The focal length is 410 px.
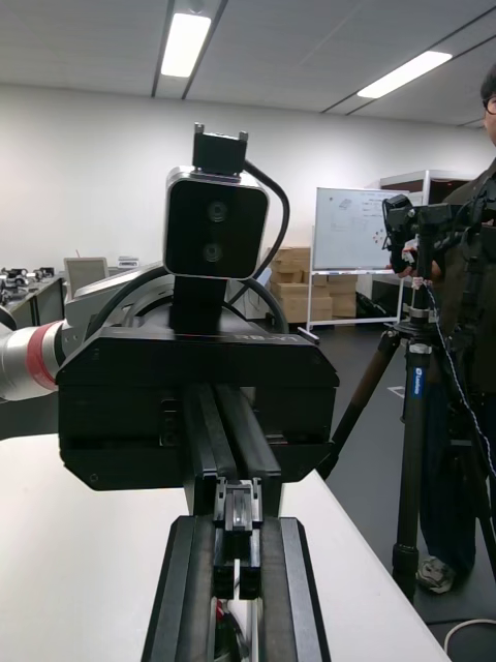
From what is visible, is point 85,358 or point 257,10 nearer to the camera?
point 85,358

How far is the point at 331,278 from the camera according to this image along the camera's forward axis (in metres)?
5.054

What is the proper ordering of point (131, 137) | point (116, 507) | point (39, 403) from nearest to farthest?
1. point (116, 507)
2. point (39, 403)
3. point (131, 137)

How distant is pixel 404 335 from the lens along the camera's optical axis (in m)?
0.930

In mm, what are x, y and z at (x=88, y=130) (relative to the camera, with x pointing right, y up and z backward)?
(-1749, 2287, -4579)

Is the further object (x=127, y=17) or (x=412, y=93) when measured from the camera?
(x=412, y=93)

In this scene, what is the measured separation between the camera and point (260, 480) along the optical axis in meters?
0.113

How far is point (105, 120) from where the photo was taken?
4.609m

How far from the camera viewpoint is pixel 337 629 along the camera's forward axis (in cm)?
52.6

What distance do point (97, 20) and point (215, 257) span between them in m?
4.079

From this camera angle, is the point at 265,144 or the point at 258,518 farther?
the point at 265,144

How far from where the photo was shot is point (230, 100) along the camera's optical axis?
15.758 ft

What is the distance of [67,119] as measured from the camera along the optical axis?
4.512 m

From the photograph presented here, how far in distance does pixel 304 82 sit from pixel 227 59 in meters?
0.908

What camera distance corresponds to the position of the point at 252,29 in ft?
10.864

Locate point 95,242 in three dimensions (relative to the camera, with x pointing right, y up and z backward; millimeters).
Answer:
(-1722, 1051, -4759)

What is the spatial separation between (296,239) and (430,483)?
13.918 feet

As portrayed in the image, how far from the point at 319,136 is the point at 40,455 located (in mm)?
5306

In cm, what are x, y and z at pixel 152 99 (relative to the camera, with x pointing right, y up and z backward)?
(-104.6, 270.5, -469.2)

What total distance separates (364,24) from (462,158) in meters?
3.290

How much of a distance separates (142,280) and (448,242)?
0.753 m

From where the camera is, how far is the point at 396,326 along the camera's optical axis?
37.91 inches

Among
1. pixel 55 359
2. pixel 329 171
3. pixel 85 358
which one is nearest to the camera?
pixel 85 358
